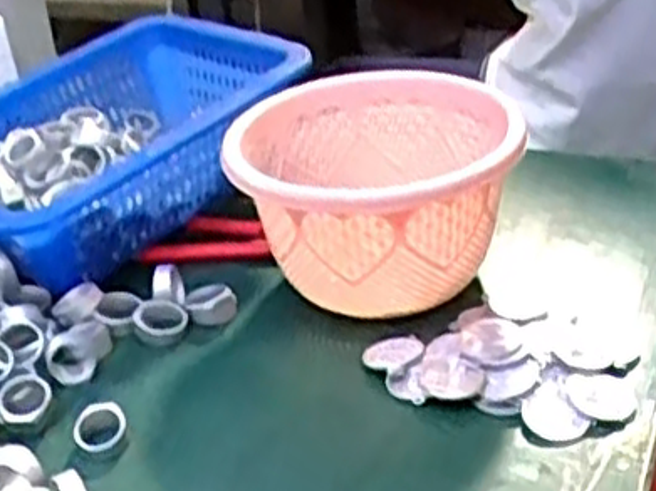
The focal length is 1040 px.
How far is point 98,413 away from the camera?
464 mm

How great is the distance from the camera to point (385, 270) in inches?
19.32

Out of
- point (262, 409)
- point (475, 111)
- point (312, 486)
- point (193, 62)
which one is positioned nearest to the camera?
point (312, 486)

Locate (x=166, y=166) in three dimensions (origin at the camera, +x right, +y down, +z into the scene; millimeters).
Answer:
(-85, -42, 555)

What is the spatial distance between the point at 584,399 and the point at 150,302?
222 millimetres

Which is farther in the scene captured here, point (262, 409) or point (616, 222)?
point (616, 222)

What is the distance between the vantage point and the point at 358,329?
0.518m

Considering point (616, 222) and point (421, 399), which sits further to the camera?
point (616, 222)

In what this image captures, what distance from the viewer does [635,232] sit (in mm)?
588

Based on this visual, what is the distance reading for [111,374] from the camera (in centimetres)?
50.5

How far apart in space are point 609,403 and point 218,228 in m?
0.243

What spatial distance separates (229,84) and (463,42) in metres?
1.390

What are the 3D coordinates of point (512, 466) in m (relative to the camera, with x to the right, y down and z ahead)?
(0.076, 0.091, 0.425)

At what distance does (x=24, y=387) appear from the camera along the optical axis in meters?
0.484

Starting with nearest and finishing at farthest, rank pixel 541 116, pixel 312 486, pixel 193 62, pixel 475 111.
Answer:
pixel 312 486, pixel 475 111, pixel 193 62, pixel 541 116

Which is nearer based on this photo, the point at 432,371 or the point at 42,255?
the point at 432,371

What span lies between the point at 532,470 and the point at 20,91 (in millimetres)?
389

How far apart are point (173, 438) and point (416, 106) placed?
0.732ft

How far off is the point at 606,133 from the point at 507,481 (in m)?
0.842

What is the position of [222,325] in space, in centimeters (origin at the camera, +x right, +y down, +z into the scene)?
(-5.4, 4.1, 53.3)

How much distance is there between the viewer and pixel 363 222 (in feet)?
1.542

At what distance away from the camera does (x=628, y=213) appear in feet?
1.972

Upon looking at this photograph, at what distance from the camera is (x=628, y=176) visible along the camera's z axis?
2.078 ft
